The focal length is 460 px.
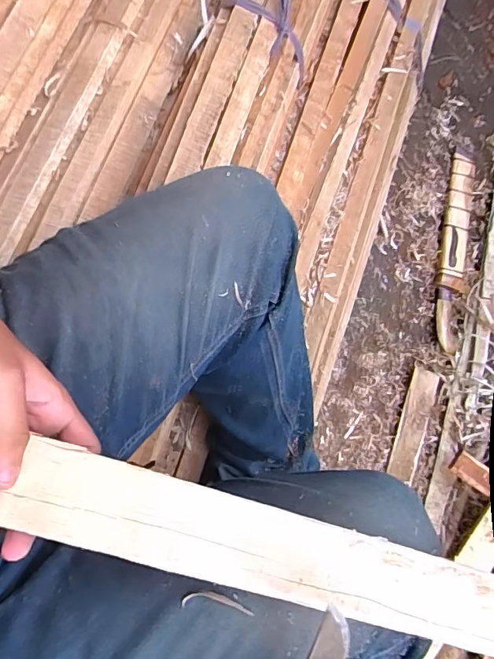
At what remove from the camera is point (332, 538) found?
0.276 metres

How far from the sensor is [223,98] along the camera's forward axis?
55.1cm

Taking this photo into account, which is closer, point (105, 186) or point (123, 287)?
point (123, 287)

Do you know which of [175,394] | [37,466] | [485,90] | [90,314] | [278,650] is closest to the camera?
[37,466]

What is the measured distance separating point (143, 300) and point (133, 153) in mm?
311

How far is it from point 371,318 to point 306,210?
1.076 feet

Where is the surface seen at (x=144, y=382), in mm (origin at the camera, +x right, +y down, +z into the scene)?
(-87, 45, 384)

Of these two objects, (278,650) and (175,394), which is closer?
(278,650)

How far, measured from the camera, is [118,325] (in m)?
0.365

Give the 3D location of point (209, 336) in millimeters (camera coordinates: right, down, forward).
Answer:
(-33, 6, 406)

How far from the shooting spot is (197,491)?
0.867 feet

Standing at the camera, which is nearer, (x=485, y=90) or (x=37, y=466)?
(x=37, y=466)

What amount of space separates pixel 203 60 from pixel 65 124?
192mm

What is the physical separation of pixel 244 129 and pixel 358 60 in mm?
299

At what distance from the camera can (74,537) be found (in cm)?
23.9

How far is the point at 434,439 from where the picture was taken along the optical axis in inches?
36.51

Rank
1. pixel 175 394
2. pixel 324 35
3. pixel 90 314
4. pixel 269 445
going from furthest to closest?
pixel 324 35 > pixel 269 445 > pixel 175 394 > pixel 90 314

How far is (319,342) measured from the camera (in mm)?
744

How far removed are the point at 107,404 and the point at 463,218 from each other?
3.072 ft

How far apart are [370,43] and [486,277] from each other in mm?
538

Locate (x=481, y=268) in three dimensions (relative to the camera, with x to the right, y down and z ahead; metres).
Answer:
(0.518, -0.134, 1.005)

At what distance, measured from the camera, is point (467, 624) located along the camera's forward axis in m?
0.279

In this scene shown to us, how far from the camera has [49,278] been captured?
14.61 inches
